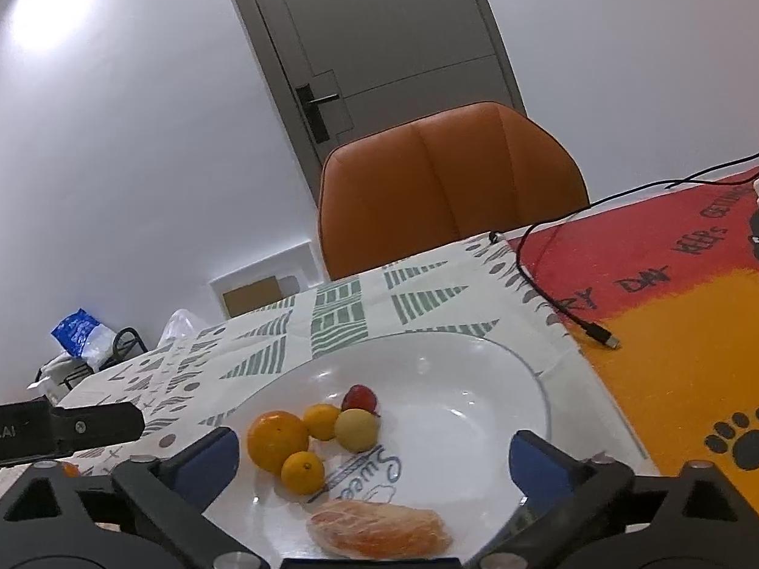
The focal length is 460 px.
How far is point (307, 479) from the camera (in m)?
0.235
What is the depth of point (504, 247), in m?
0.444
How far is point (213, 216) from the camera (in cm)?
168.4
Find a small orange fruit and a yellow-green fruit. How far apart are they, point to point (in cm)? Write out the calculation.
Small orange fruit: pixel (279, 434), depth ≈ 25.6 cm
Yellow-green fruit: pixel (356, 426), depth ≈ 25.5 cm
Offset in the image plane ≈ 4.6 cm
Depth offset = 25.6 - 25.5 = 0.1 cm
Straight-line distance = √(offset in the image plane² + depth offset²) = √(4.6² + 0.1²) = 4.6 cm
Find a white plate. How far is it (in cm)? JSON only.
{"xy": [454, 396], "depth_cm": 25.9}
